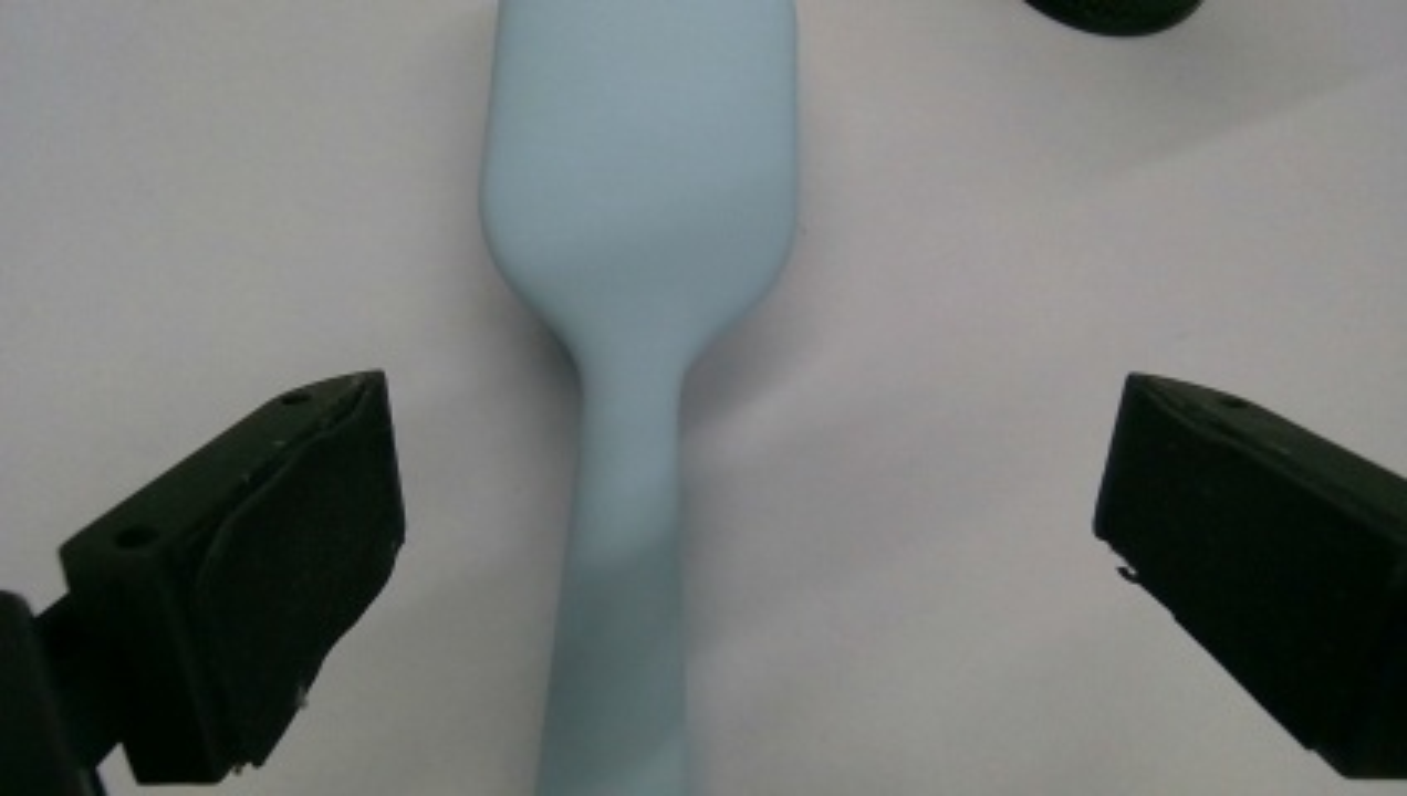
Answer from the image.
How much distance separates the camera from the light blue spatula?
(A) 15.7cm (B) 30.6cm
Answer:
(A) 15.7cm
